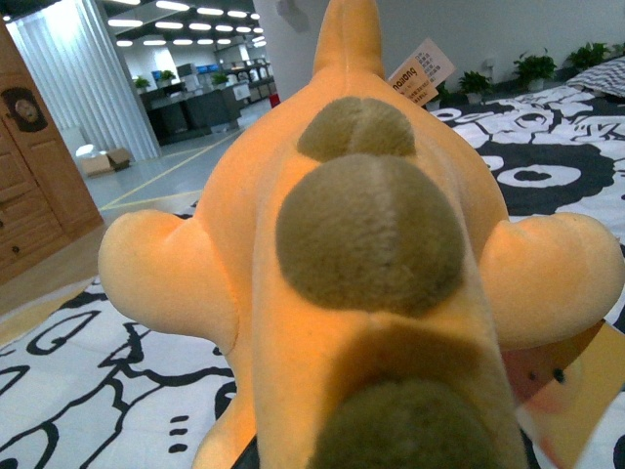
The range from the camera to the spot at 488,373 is 5.5 centimetres.
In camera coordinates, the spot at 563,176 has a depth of 65.5 centimetres.
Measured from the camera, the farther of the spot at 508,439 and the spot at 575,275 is the spot at 575,275.
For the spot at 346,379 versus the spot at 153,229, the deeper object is the spot at 153,229.
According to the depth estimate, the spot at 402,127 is 6.2 centimetres from the camera.
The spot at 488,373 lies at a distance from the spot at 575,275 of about 7.5 centimetres.
